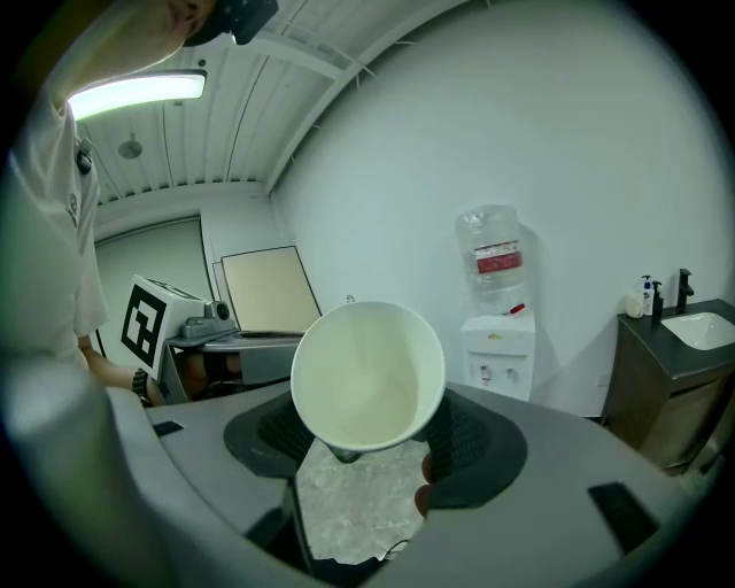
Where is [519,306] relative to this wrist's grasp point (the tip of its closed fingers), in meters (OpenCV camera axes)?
(0.605, 0.000, 0.456)

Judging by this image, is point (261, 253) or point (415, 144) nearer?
point (415, 144)

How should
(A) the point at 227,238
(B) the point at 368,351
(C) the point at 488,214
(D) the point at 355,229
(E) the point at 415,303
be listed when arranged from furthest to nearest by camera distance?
(A) the point at 227,238 > (D) the point at 355,229 > (E) the point at 415,303 > (C) the point at 488,214 > (B) the point at 368,351

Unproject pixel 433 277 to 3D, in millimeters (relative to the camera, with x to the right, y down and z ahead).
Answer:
(384, -92, 998)

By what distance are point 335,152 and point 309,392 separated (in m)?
1.726

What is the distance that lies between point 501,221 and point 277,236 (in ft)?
7.856

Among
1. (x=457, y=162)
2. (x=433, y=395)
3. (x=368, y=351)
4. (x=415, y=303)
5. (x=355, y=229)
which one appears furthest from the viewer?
(x=355, y=229)

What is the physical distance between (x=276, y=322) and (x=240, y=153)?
6.492 ft

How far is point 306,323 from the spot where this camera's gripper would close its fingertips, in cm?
193.5

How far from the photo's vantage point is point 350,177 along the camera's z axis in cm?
120.5

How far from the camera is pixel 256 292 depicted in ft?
5.399

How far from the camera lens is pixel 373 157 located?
1.028 metres

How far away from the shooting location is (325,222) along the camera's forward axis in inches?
60.53

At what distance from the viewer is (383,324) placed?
0.086m

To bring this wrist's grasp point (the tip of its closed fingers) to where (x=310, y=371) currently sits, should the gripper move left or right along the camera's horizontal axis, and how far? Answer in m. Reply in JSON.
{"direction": "left", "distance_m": 0.021}

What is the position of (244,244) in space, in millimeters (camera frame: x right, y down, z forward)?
(-1553, -605, 1844)

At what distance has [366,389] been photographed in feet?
0.258

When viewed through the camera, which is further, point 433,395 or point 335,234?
point 335,234

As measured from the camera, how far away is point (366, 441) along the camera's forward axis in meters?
0.060

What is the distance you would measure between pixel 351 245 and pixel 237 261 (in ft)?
4.265

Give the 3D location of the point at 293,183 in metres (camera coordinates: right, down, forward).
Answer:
(-0.895, -1.296, 1.759)

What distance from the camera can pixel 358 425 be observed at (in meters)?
0.067

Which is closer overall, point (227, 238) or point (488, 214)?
point (488, 214)

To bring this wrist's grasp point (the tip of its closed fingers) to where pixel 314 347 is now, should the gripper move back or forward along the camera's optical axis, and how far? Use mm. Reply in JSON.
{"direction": "back", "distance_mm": 26}

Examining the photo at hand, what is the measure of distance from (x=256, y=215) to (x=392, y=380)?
269.1 centimetres

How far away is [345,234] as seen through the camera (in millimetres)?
1407

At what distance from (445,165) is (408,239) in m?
0.473
